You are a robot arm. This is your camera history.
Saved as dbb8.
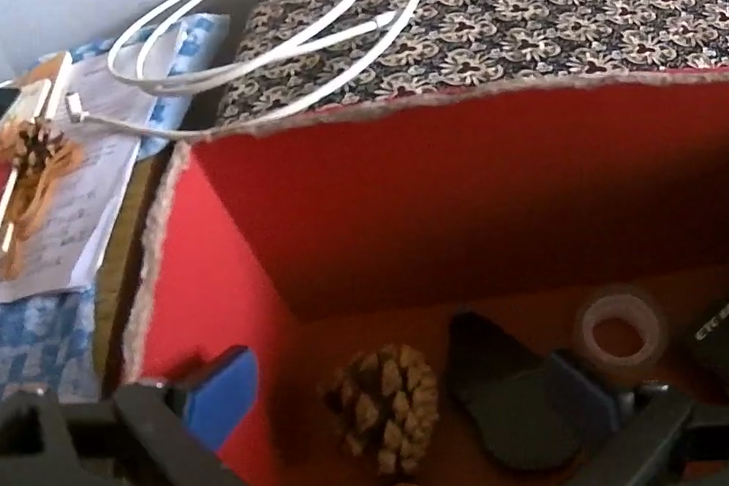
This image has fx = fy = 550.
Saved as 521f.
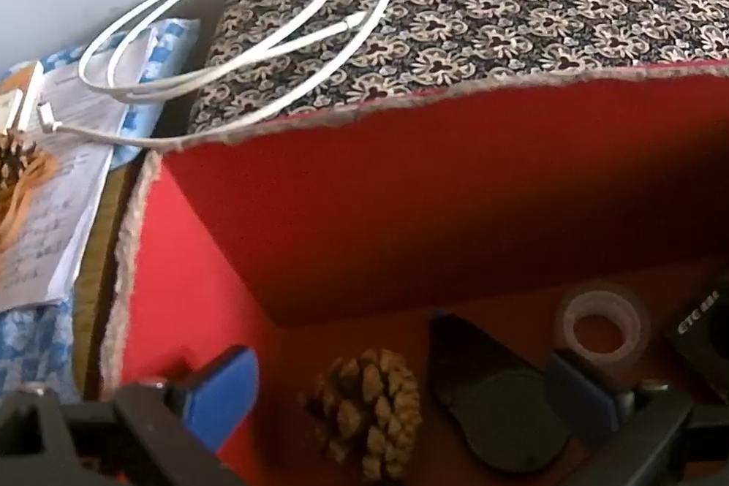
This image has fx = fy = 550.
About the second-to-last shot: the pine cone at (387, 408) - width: 4.0 cm
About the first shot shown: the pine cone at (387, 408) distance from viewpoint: 18.2 cm
